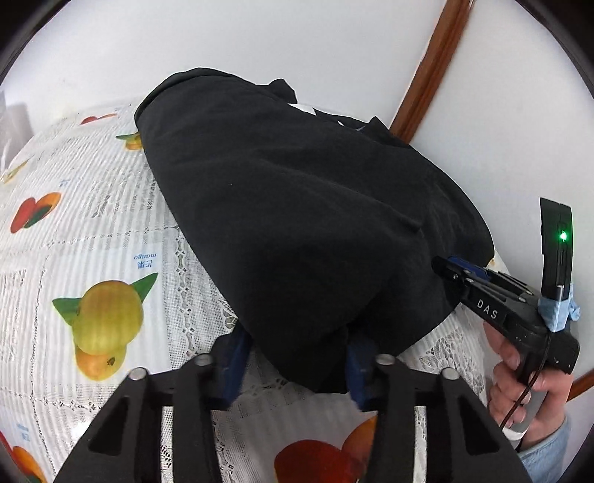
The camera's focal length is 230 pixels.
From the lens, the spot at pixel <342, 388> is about 4 inches away.
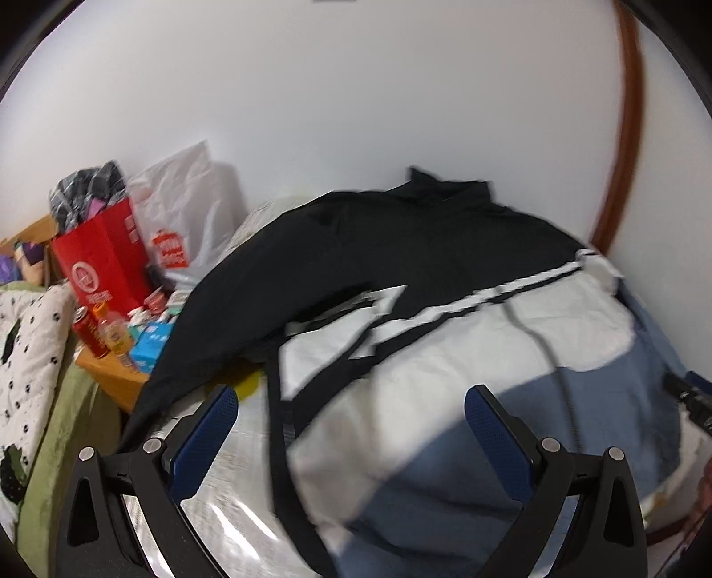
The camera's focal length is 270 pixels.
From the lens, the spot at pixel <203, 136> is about 18 inches away.
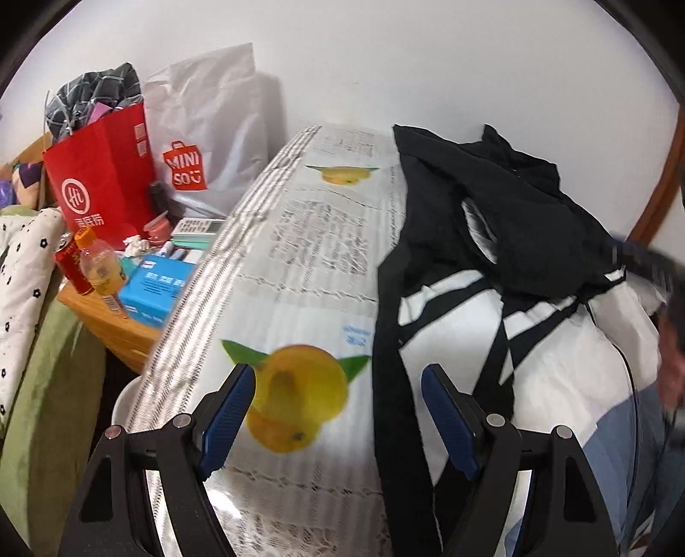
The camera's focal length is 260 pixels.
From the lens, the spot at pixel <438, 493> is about 3 inches away.
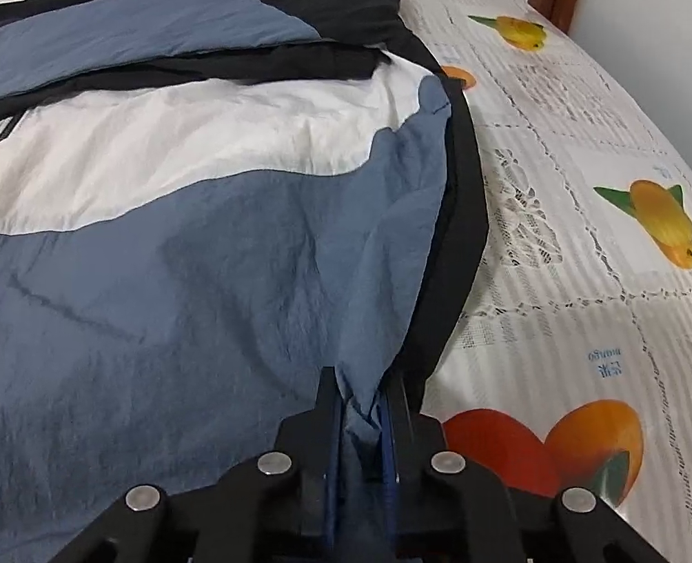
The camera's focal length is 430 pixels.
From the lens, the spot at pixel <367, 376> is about 4 inches away.
